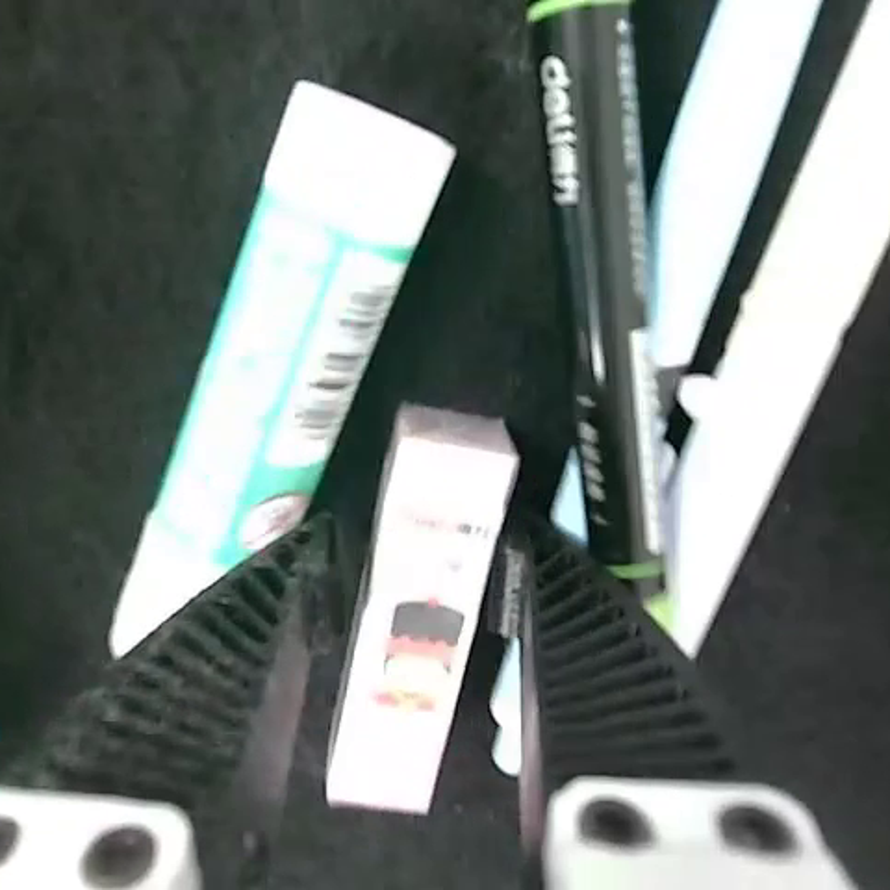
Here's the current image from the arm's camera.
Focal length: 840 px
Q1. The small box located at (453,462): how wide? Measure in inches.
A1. Probably around 0.7 in.

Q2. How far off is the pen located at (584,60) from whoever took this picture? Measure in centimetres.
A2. Roughly 9.5 cm.

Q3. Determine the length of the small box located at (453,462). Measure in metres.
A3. Maybe 0.063 m.

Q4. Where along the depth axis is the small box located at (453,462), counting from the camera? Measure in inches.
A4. 4.3 in or so.

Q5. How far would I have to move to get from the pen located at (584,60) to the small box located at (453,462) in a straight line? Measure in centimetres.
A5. It comes to 5.0 cm.

